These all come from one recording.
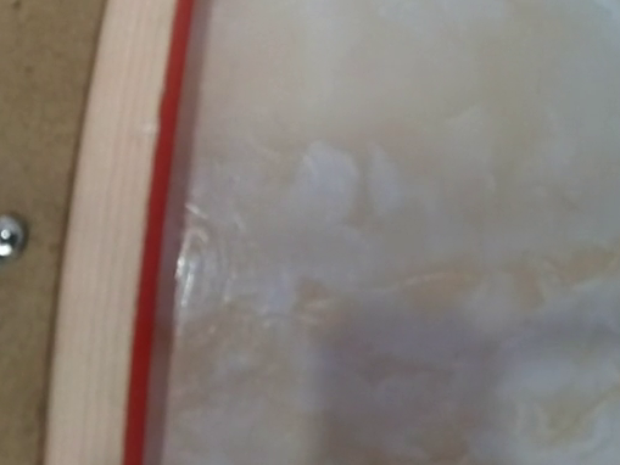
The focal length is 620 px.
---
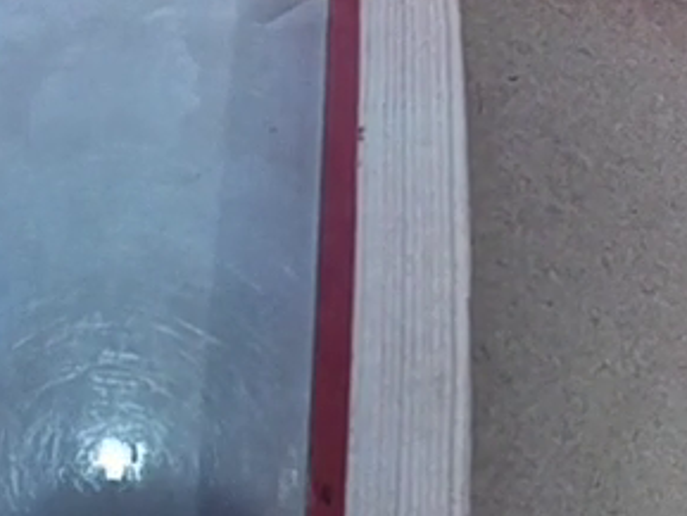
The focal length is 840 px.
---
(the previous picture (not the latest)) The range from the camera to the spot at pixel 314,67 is 13.4 cm.
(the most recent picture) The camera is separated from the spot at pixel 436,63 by 11.1 cm.
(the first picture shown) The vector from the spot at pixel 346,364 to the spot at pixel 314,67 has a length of 6.4 cm.
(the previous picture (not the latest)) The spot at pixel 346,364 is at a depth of 12.4 cm.
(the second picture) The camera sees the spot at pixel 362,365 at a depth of 9.5 cm.
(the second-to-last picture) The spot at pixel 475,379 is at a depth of 12.5 cm.
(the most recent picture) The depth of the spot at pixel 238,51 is 12.8 cm.
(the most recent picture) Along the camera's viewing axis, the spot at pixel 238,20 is 13.0 cm out.
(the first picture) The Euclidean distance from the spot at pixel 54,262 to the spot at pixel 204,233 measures 3.1 cm.
